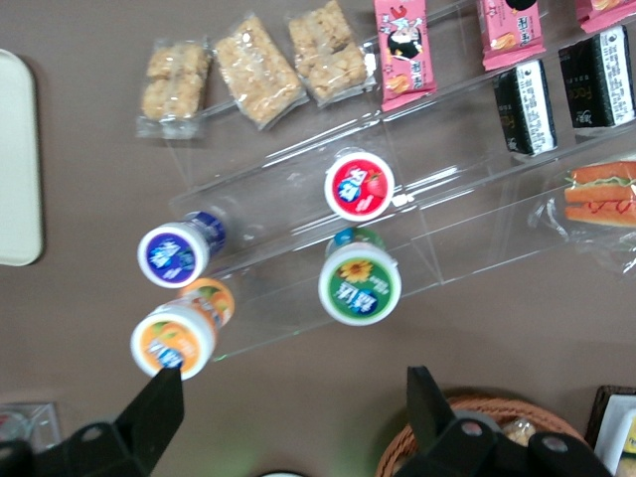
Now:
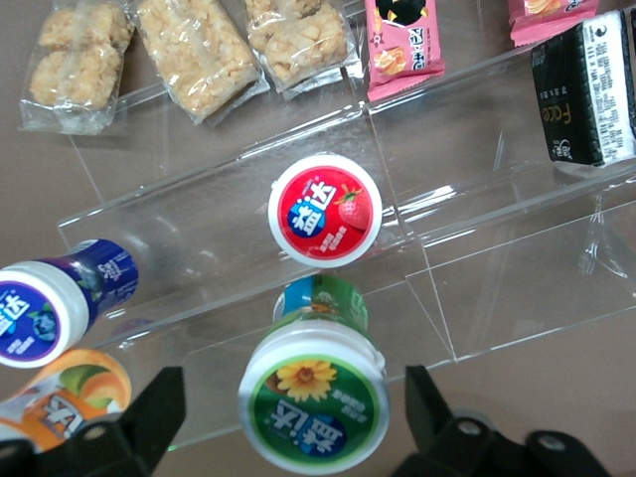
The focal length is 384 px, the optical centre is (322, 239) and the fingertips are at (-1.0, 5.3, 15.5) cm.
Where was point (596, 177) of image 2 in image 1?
[532, 161]
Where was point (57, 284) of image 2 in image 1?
[193, 234]
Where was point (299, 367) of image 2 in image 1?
[352, 264]
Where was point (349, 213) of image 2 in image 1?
[374, 187]
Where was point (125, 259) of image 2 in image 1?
[218, 224]
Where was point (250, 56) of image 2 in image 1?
[298, 80]
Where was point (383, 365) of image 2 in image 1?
[395, 264]
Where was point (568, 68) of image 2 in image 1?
[510, 93]
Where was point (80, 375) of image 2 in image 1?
[209, 290]
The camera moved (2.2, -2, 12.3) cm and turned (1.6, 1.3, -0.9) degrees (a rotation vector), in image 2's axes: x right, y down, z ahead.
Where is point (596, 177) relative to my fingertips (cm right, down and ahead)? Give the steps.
Match in image 1: (532, 161)
Lens distortion: small
Corrected for the turn = (532, 161) rotated by (-1.6, -1.3, 0.9) degrees = (521, 176)
Parallax in x = 521 - 596 = -75 px
Pixels from centre = 521 - 322 = 199 px
Depth = (focal length * move right - pixels from centre * move ahead) / parallax = (384 * 2.2 - 199 * 12.3) / (-75) = (844.8 - 2447.7) / (-75) = -1602.9 / (-75) = 21.4 cm
Right of the camera ≈ 15.5 cm
Down from the camera ≈ -3.5 cm
From the fingertips = (right, down, depth) - fingertips = (15.5, -3.5, 21.4) - (-1.0, 5.3, 15.5) = (16.5, -8.8, 5.9) cm
Is that point where the fingertips would close? no
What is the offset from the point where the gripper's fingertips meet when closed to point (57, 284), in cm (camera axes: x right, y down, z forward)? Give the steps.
Match in image 1: (193, 234)
Lens distortion: small
Corrected for the turn = (193, 234) rotated by (-1.6, -1.3, 0.9) degrees = (183, 243)
Parallax in x = 183 - 57 = 126 px
Pixels from centre = 183 - 322 = -139 px
Depth = (focal length * move right - pixels from centre * move ahead) / parallax = (384 * 2.2 - (-139) * 12.3) / 126 = (844.8 - (-1709.7)) / 126 = 2554.5 / 126 = 20.3 cm
Right of the camera ≈ -14.2 cm
Down from the camera ≈ 2.4 cm
From the fingertips = (right, down, depth) - fingertips = (-14.2, 2.4, 20.3) - (-1.0, 5.3, 15.5) = (-13.2, -2.9, 4.8) cm
Is that point where the fingertips would close? no
